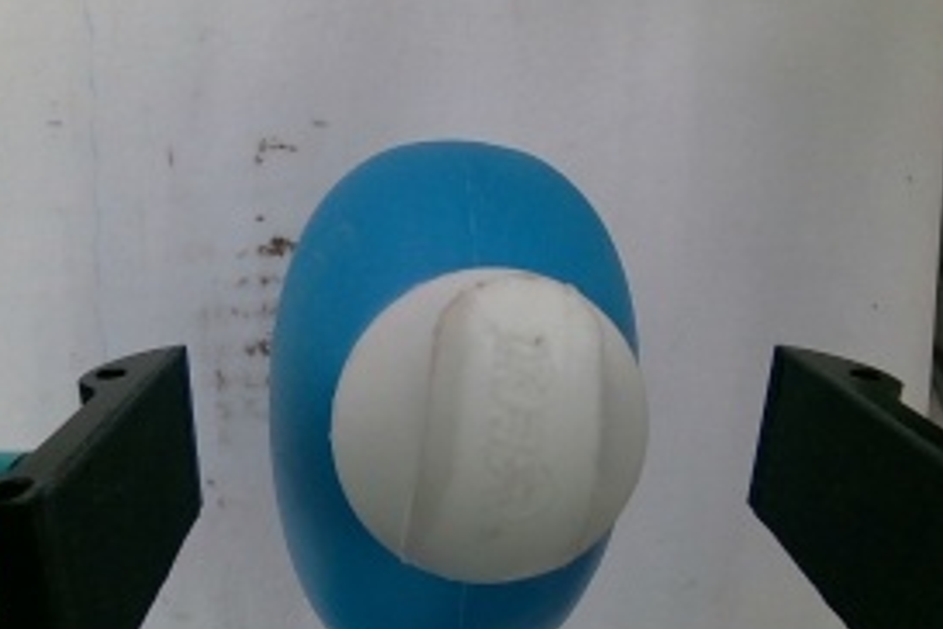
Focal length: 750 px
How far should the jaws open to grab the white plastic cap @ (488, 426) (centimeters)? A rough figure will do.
3cm
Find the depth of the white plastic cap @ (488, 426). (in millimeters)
67mm
